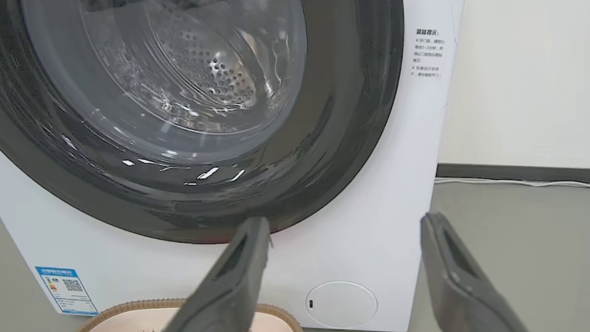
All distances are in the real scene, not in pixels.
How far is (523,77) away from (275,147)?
2.292 ft

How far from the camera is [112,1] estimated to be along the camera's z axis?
0.470m

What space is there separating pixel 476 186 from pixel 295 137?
2.541 feet

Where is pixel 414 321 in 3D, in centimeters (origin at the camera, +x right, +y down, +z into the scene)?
(22.6, 29.5, 67.4)

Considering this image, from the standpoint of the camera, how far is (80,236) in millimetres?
608

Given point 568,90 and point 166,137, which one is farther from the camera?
point 568,90

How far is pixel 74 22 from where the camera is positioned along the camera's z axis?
481 mm

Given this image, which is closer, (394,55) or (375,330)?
(394,55)

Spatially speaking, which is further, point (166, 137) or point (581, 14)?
point (581, 14)

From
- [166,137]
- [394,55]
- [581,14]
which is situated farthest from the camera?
[581,14]

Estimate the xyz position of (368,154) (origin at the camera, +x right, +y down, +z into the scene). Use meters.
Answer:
(0.086, -0.014, 0.432)

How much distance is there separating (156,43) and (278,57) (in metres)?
0.157

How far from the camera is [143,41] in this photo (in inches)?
19.30

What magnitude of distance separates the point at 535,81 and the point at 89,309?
1.055m

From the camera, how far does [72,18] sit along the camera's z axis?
0.478 m

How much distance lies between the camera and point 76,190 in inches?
20.49

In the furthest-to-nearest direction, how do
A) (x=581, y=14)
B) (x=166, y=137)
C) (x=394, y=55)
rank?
(x=581, y=14) → (x=166, y=137) → (x=394, y=55)

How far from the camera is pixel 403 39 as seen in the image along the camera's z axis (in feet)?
1.222

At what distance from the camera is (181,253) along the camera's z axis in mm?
591

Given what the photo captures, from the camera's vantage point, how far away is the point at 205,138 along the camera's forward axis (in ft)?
1.675

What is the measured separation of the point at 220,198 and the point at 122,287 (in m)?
0.298

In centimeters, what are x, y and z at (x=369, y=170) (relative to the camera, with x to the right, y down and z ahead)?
(9.5, 0.5, 47.3)

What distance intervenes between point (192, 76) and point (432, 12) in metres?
0.296
